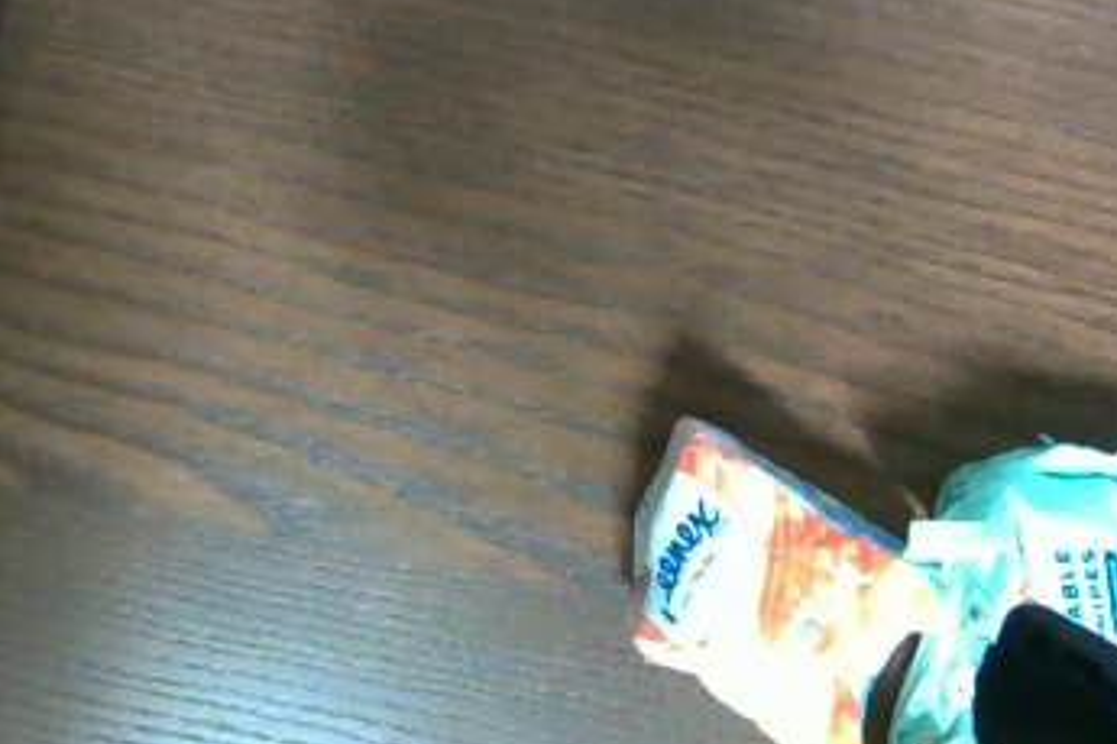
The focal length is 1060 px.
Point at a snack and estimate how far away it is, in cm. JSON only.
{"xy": [791, 600], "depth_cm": 21.6}
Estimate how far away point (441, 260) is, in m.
0.26
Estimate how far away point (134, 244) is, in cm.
26.2
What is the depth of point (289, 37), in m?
0.27
